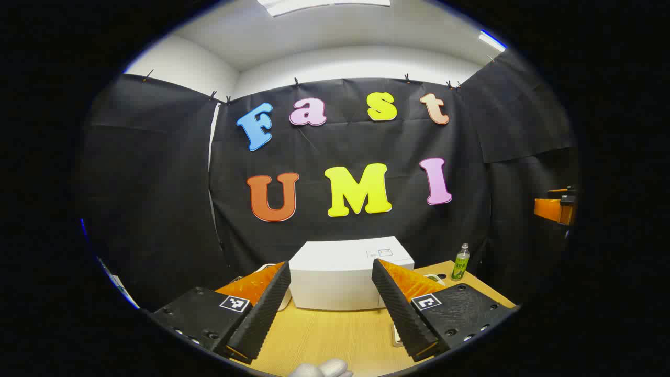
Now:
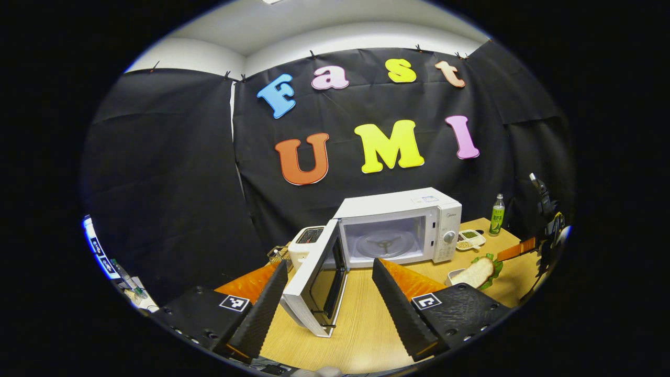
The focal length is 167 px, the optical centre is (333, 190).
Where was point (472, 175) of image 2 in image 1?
[443, 218]
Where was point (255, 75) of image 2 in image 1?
[239, 99]
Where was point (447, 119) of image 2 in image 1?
[421, 162]
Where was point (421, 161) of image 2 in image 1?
[388, 207]
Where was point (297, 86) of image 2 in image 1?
[275, 118]
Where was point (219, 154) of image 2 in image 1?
[195, 180]
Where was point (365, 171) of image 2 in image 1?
[330, 214]
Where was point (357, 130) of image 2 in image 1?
[327, 172]
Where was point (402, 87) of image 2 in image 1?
[380, 125]
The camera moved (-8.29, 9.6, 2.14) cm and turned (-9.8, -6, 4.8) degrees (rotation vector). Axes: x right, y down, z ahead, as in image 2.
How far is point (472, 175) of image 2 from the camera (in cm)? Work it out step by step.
In image 1: (443, 218)
Lens distortion: too large to triangulate
Depth ~ 71.0 cm
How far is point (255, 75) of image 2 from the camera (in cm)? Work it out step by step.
In image 1: (239, 99)
Lens distortion: too large to triangulate
Depth ~ 79.2 cm
